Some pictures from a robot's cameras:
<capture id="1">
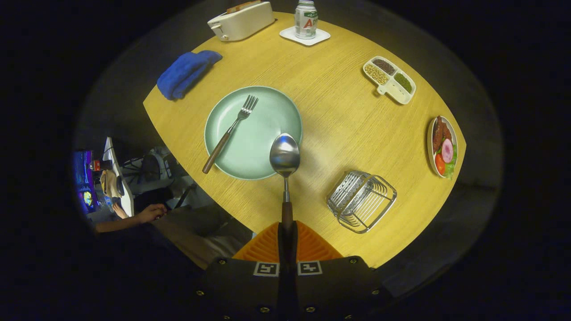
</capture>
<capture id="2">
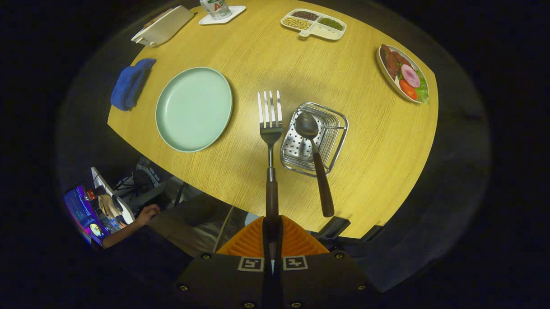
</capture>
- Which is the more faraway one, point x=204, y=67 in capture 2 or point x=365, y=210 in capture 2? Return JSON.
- {"value": "point x=365, y=210 in capture 2"}
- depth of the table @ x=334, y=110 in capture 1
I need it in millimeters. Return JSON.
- {"value_mm": 286}
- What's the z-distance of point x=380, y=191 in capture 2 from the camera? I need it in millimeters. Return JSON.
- {"value_mm": 288}
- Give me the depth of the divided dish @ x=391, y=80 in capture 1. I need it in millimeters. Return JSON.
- {"value_mm": 256}
